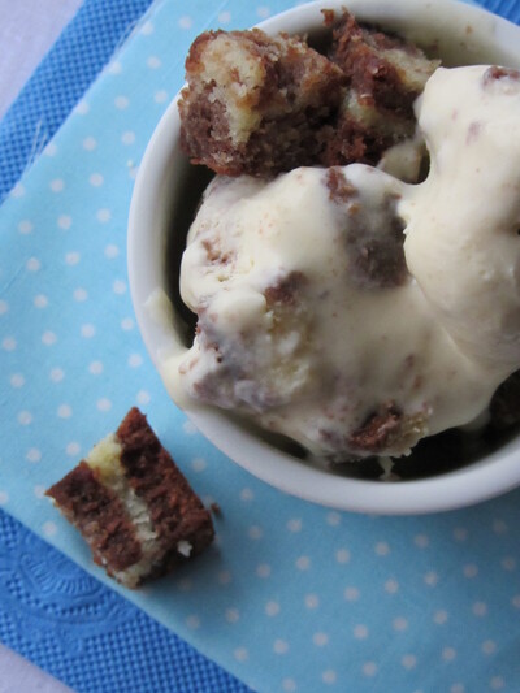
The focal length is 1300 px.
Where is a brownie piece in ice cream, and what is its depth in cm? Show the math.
Location: (134, 505)
Endpoints: (98, 444), (172, 568)
Apparent size = √((172 - 98)² + (568 - 444)²) = 144 px
Physical size ≈ 3.0 cm
Depth = focal length × physical size / apparent size = 1300 × 3.0 / 144 = 27.1 cm
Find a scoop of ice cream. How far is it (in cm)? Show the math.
Location: (317, 316)
Endpoints: (208, 189), (424, 433)
Apparent size = √((424 - 208)² + (433 - 189)²) = 326 px
Physical size ≈ 5.3 cm
Depth = focal length × physical size / apparent size = 1300 × 5.3 / 326 = 21.1 cm
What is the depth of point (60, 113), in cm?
28.7
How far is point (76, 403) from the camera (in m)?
0.278
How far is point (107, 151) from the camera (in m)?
0.280
